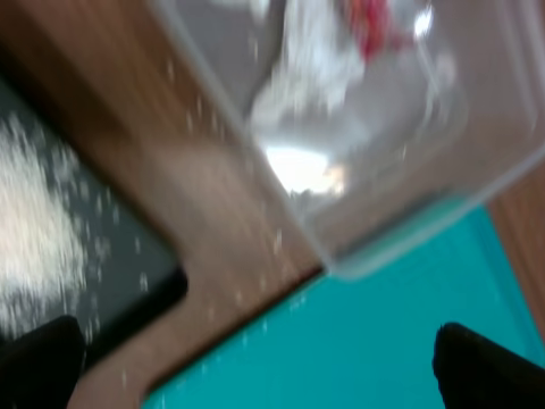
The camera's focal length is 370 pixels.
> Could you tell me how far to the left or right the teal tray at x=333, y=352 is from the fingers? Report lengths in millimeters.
78 millimeters right.
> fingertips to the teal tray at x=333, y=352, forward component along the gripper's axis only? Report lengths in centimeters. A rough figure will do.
21 centimeters.
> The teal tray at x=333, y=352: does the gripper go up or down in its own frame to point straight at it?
Down.
